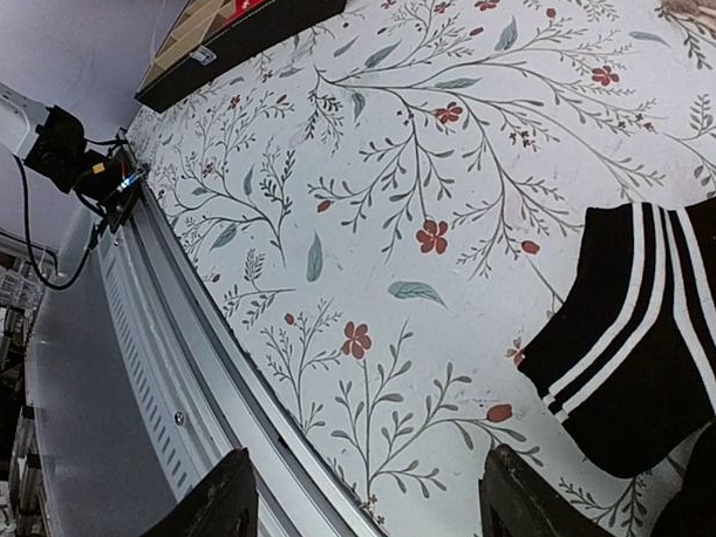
What distance separates pixel (429, 110) from the camera in centimeters? Answer: 21.5cm
I want to know how far pixel (254, 111) is from pixel (516, 215). (Unit: centimeters) Answer: 25.7cm
Is pixel (243, 274) or pixel (254, 111) the nearer one? Answer: Pixel (243, 274)
Pixel (402, 292) closer than 14cm to the lens? Answer: No
Farther one, pixel (524, 396) or pixel (422, 122)? Answer: Pixel (422, 122)
Find the depth of pixel (516, 215). (Unit: centimeters) Answer: 16.8cm
